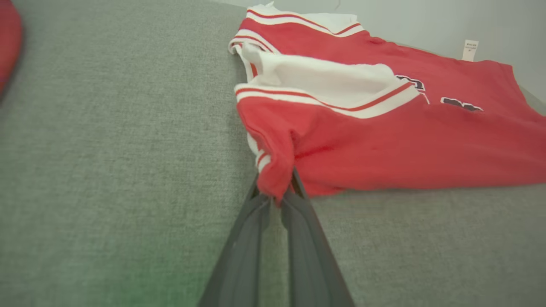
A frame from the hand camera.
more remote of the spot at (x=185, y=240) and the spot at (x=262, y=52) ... The spot at (x=262, y=52)
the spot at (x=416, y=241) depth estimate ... 12.7 cm
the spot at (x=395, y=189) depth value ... 14.3 cm
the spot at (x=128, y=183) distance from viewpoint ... 10.3 cm
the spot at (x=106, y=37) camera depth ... 16.2 cm
